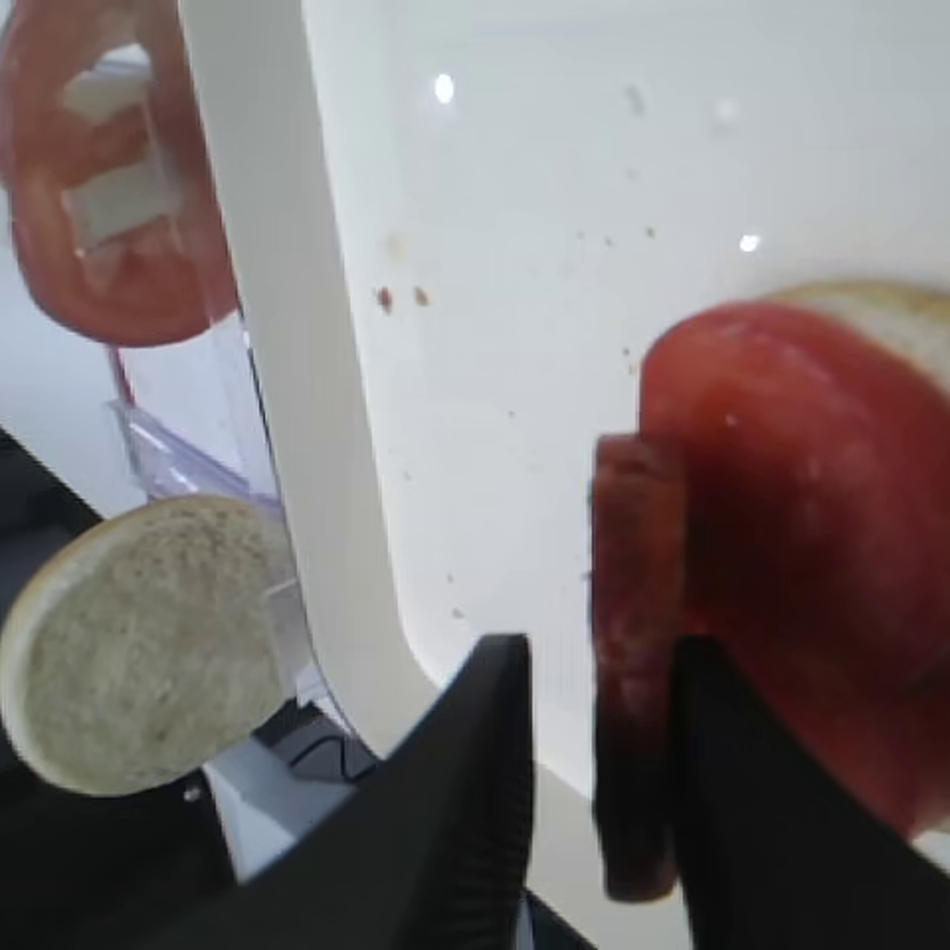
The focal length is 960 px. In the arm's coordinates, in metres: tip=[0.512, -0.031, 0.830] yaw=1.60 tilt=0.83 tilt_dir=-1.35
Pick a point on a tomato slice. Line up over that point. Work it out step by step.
Tomato slice: pixel (836, 596)
Going straight down, the gripper lands at: (740, 555)
Error right in the picture ≈ 0.015 m
Error up in the picture ≈ 0.001 m
Picture right, in the arm's axes = (cos(yaw), sin(yaw)) = (cos(1.60), sin(1.60)) = (-0.029, 1.000)
Picture up, in the arm's axes = (-sin(yaw), cos(yaw)) = (-1.000, -0.029)
Move = error right × picture right + error up × picture up = 0.015 × (-0.029, 1.000) + 0.001 × (-1.000, -0.029) = (-0.001, 0.015) m
Target = tip + move = (0.512, -0.031) + (-0.001, 0.015) = (0.511, -0.016) m
Length of the move = √((-0.001)² + 0.015²) = 0.015 m
Lined up before the move (within 0.02 m)? 0.015 < 0.02, so yes
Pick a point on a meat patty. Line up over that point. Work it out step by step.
Meat patty: pixel (638, 664)
Going straight down, the gripper lands at: (740, 555)
Error right in the picture ≈ 0.015 m (as if seen from straight overhead; perspective puts the point's pixel left of the landing spot)
Error up in the picture ≈ 0.013 m (as if seen from straight overhead; perspective puts the point's pixel below the landing spot)
Picture right, in the arm's axes = (cos(yaw), sin(yaw)) = (cos(1.60), sin(1.60)) = (-0.029, 1.000)
Picture up, in the arm's axes = (-sin(yaw), cos(yaw)) = (-1.000, -0.029)
Move = error right × picture right + error up × picture up = 0.015 × (-0.029, 1.000) + 0.013 × (-1.000, -0.029) = (-0.013, 0.015) m
Target = tip + move = (0.512, -0.031) + (-0.013, 0.015) = (0.499, -0.016) m
Length of the move = √((-0.013)² + 0.015²) = 0.01985 m
Lined up before the move (within 0.02 m)? 0.01985 < 0.02, so yes
